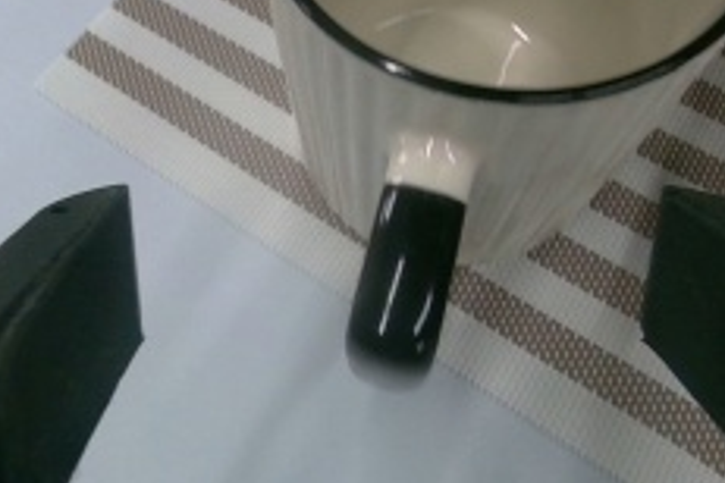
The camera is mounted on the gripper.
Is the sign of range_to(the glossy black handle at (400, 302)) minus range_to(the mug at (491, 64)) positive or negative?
negative
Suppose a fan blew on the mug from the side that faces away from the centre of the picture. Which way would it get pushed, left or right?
left
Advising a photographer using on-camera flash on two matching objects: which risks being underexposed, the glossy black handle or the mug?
the mug
